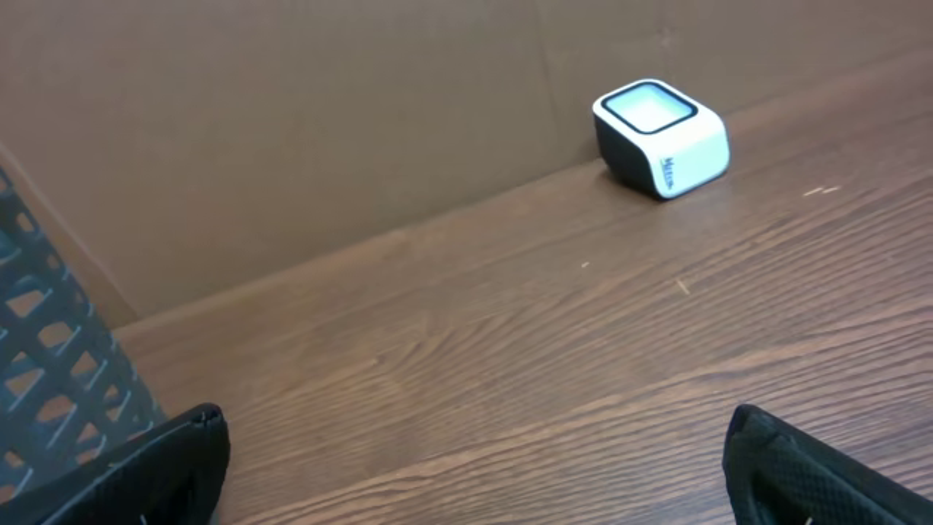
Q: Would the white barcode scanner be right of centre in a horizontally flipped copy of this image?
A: no
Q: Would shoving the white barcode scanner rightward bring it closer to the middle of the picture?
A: no
